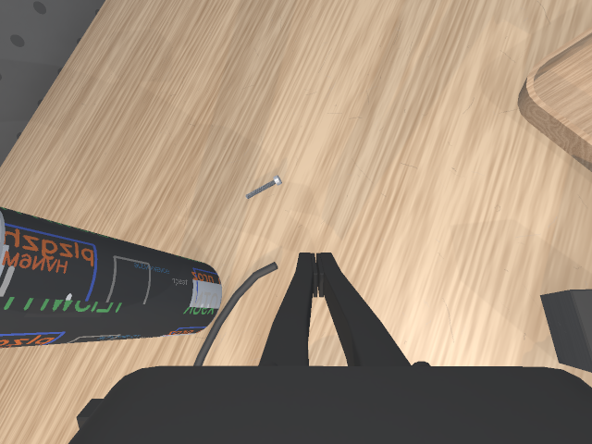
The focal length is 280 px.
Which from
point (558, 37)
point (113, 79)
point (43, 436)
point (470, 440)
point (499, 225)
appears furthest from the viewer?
point (113, 79)

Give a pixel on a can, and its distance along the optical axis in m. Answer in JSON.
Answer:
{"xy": [95, 287], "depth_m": 0.121}

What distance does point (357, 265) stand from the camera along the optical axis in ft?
0.585

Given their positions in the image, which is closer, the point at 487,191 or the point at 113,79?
the point at 487,191

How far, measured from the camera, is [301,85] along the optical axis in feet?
0.798

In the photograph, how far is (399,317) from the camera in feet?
0.527

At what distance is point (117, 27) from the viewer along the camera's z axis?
409 millimetres

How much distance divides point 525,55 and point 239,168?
215 millimetres

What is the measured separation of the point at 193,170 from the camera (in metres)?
0.259

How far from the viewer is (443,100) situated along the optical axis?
19.2cm

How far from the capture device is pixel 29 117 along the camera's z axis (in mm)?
416

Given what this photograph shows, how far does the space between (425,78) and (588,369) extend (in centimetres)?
18.7

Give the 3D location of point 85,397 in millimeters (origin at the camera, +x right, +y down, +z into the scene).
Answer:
(-168, 140, 224)

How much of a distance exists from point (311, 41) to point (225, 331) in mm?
257

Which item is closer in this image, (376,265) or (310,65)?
(376,265)

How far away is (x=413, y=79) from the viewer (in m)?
0.205

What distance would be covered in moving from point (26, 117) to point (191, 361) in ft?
1.521

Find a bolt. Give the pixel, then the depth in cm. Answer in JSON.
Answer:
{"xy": [265, 187], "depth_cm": 21.7}

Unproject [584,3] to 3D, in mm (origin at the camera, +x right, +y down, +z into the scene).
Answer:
(183, -139, 178)
